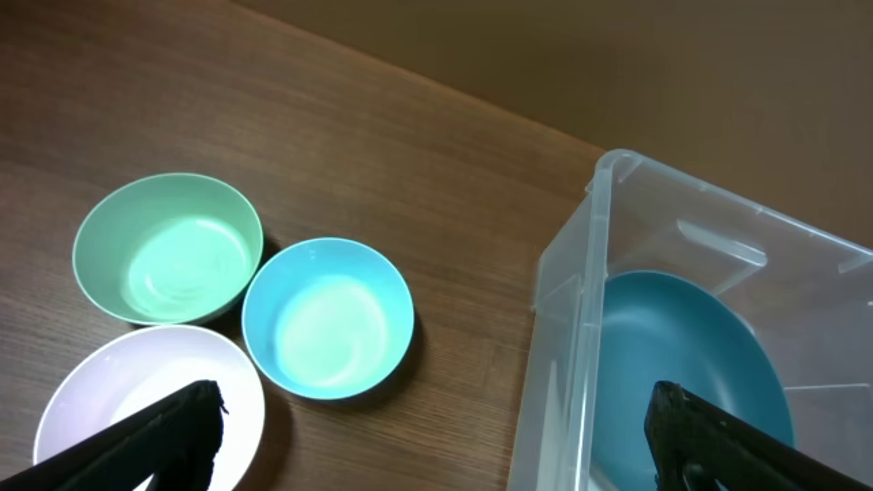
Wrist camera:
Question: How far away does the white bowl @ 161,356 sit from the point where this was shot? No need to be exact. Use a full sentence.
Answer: The white bowl @ 161,356 has a depth from the camera of 299 millimetres.

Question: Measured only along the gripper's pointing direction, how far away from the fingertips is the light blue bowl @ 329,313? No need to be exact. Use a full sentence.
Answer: For the fingertips to be even with the light blue bowl @ 329,313, the arm must advance 231 millimetres.

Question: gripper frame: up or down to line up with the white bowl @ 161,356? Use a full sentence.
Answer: In the gripper's frame, the vertical direction toward the white bowl @ 161,356 is down.

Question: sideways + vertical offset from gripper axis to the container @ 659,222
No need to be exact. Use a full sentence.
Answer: The alignment correction needed for the container @ 659,222 in the gripper's frame is 191 millimetres right and 76 millimetres down.

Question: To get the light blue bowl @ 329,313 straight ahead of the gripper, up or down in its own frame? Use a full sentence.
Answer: In gripper coordinates, the vertical direction toward the light blue bowl @ 329,313 is down.

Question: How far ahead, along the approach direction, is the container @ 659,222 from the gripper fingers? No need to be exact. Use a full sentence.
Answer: The along-axis distance from the fingertips to the container @ 659,222 works out to 281 millimetres.

